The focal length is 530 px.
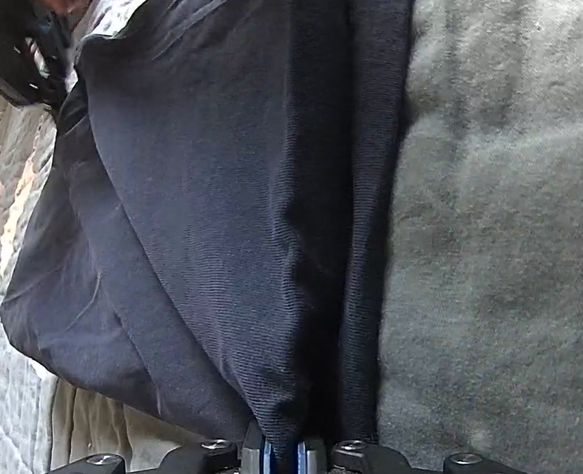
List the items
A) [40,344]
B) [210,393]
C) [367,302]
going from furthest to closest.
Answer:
[40,344] > [210,393] > [367,302]

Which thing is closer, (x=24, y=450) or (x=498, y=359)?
(x=498, y=359)

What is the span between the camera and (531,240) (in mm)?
99

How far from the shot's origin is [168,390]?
0.166 meters

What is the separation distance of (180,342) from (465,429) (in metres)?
0.100

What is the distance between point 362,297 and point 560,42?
0.078 metres

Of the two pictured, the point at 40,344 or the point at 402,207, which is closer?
the point at 402,207

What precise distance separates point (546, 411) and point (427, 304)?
0.125ft

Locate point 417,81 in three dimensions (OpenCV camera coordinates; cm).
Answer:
(3.4, -4.2, 13.5)

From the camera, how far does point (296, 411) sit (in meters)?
0.122

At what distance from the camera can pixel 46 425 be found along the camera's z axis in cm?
37.9

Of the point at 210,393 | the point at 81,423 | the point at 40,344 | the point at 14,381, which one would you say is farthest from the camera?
the point at 14,381

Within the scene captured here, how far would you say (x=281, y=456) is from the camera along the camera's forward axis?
0.120 metres

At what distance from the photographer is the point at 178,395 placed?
0.536 feet

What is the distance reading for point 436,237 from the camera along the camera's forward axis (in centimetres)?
11.9

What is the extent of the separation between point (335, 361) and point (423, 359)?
0.023 metres

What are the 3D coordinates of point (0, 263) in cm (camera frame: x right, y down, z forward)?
(-51.8, 3.6, 83.6)

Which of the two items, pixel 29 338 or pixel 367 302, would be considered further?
pixel 29 338

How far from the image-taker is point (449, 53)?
127 millimetres

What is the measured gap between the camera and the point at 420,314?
0.386 feet

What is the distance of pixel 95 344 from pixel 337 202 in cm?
14.0

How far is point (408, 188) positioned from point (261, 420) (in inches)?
2.70

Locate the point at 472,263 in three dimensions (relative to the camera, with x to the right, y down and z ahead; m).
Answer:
(0.039, 0.005, 0.109)
